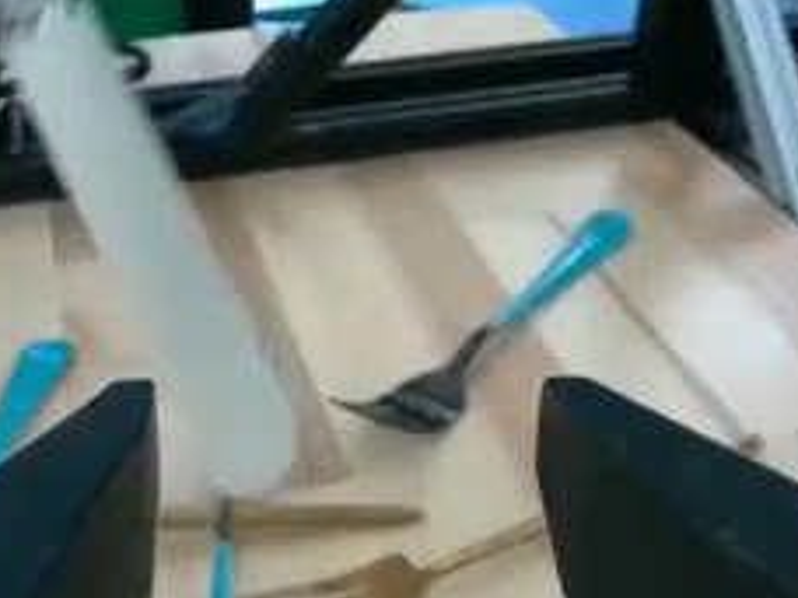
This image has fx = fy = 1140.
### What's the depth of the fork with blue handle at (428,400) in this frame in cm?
38.9 centimetres

